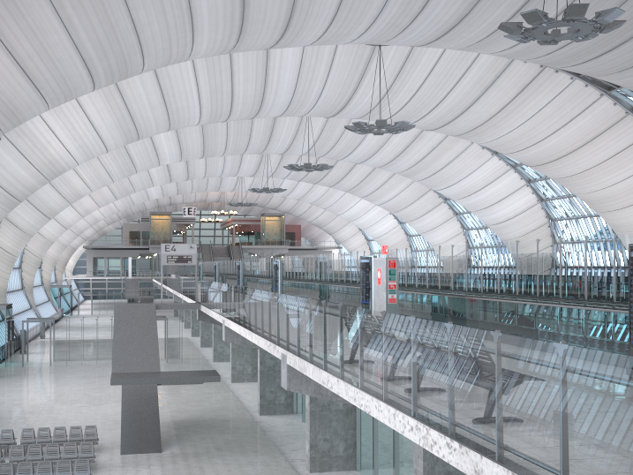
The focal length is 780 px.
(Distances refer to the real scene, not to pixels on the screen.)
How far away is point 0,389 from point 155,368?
59.8ft

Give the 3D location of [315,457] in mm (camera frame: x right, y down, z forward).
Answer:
(-30, 7120, 25104)

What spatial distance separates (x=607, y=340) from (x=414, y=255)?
13.1m

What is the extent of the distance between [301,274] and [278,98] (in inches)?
498

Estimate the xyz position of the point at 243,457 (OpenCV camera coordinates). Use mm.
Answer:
(-2518, 7569, 26628)

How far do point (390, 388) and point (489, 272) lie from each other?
12.1 metres

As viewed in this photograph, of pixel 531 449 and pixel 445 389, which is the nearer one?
pixel 531 449

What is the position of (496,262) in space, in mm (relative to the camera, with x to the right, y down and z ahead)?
(4587, 647, 20066)

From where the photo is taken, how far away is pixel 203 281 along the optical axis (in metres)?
31.5

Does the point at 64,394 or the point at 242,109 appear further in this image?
the point at 242,109

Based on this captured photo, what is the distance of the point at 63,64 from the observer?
93.9 ft

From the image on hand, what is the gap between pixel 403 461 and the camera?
2113 cm

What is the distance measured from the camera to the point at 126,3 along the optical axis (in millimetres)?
27193

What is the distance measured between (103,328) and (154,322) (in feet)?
74.8

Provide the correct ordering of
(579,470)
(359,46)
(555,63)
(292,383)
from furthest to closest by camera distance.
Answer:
(359,46) > (555,63) > (292,383) > (579,470)

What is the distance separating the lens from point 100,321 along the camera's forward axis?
171ft

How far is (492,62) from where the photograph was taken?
47.3 m

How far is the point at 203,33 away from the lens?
30956 millimetres

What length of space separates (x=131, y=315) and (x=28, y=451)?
309 inches

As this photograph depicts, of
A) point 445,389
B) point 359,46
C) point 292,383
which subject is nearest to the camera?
point 445,389

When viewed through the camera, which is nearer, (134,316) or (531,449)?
(531,449)

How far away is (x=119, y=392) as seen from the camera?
40464mm

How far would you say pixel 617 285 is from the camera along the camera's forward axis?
1513 centimetres
